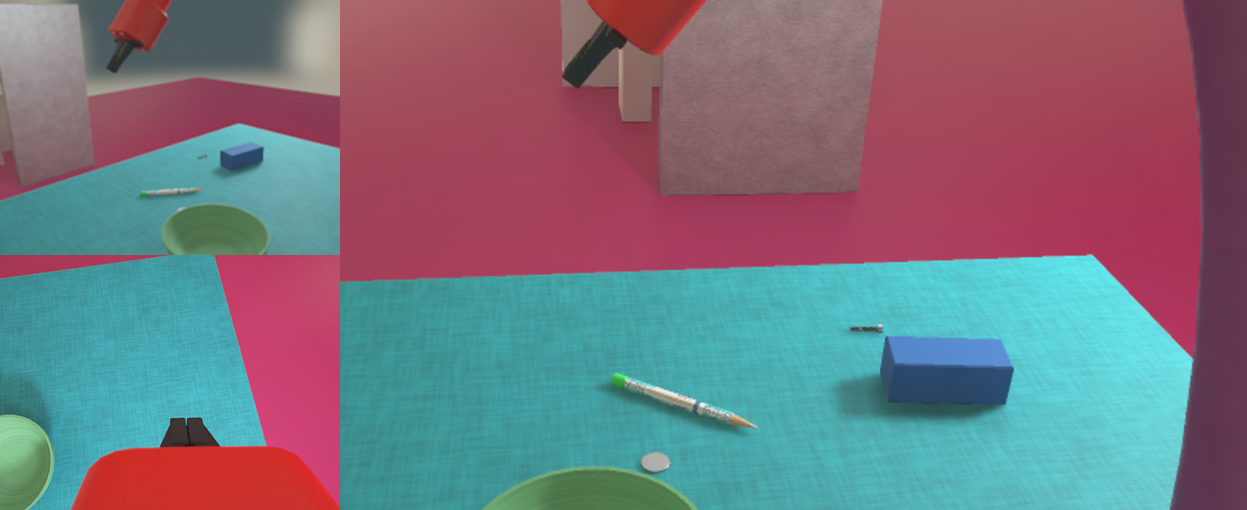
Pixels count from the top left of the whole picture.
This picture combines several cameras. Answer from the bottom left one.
**Question:** The bowl near (23, 462): still ahead of the fingertips after they advance 60 millimetres in the direction they face? Answer yes or no.
**Answer:** yes

**Question:** Gripper needs to face the bowl near (23, 462). What's the shift across and up/down? Roughly is fine. Write numbers in words.
**Answer:** two hundred twenty-five millimetres left, one hundred sixty-one millimetres down

